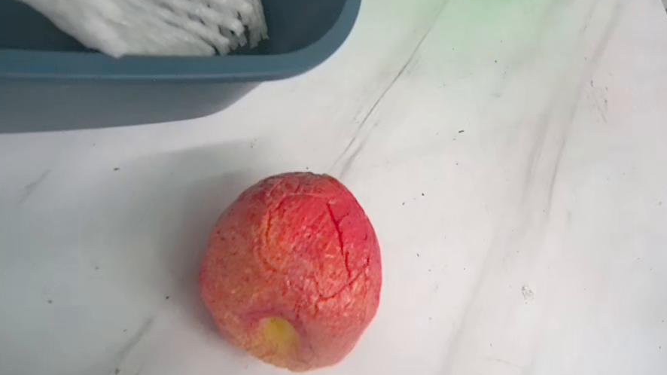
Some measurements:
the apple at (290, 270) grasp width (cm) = 5.0
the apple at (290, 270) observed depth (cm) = 13.0
